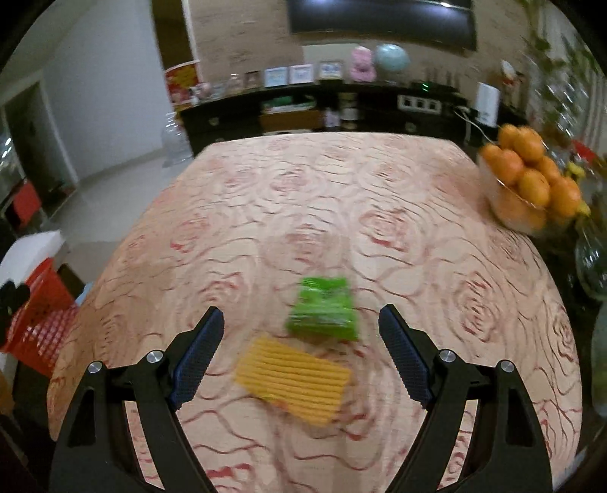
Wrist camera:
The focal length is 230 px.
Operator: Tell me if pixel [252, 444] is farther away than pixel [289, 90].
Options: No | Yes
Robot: No
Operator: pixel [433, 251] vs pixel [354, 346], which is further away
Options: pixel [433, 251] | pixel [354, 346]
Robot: pixel [433, 251]
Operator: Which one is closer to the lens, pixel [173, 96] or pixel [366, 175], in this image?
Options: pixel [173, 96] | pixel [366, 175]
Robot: pixel [366, 175]
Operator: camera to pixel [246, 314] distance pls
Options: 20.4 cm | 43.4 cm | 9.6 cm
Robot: 20.4 cm
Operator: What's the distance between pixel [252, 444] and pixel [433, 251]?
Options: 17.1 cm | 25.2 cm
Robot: 25.2 cm
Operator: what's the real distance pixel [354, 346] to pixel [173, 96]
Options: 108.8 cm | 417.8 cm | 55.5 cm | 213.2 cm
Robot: 213.2 cm
